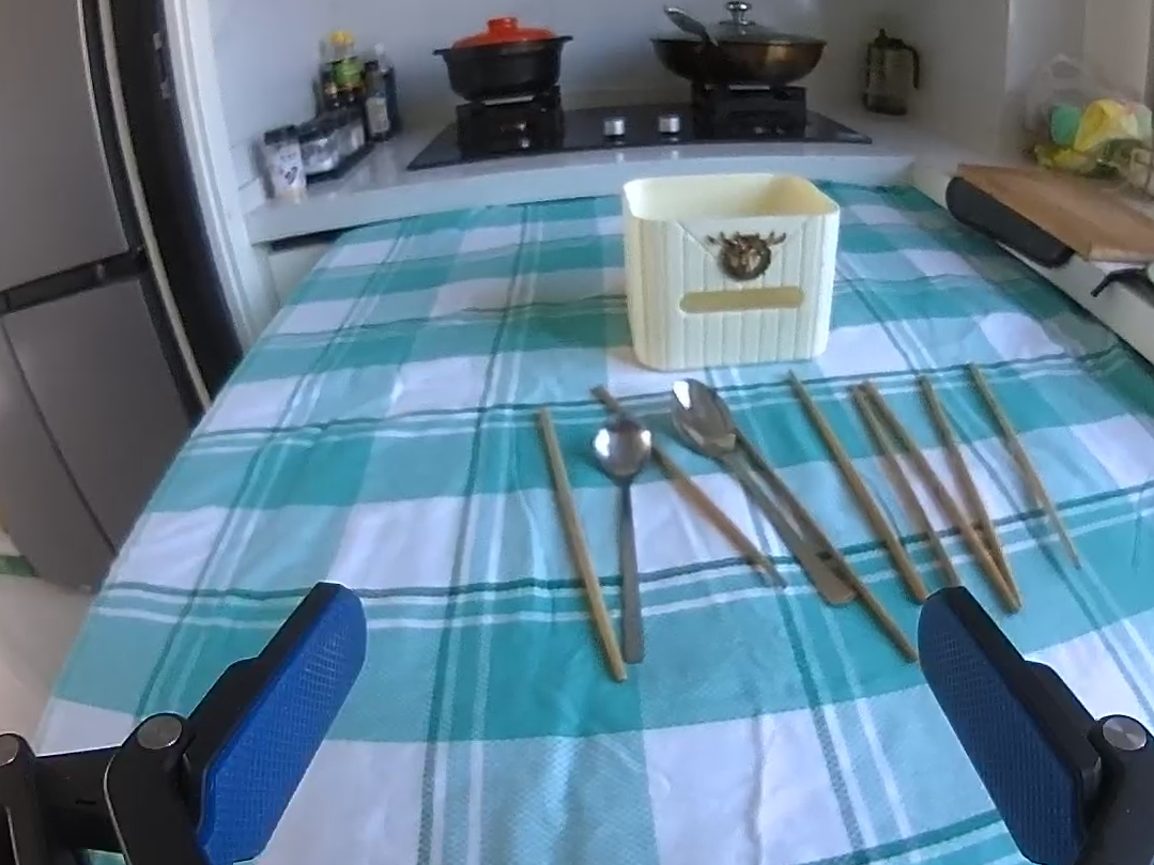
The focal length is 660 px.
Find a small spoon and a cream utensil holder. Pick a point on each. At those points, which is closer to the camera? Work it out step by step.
Small spoon: at (622, 439), depth ≈ 42.2 cm
Cream utensil holder: at (729, 261), depth ≈ 47.2 cm
Comparison: 42.2 < 47.2
Closer to the camera: small spoon
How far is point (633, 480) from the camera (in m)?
0.416
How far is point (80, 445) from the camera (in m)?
0.955
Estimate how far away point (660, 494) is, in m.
0.404
